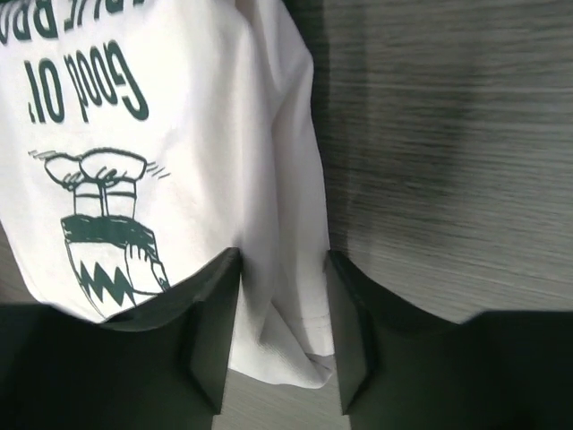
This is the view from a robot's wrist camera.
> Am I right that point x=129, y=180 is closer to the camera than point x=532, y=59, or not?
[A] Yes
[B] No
[B] No
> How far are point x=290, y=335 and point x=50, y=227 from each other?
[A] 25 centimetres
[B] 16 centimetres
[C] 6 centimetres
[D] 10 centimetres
[B] 16 centimetres
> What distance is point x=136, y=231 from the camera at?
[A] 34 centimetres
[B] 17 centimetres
[B] 17 centimetres
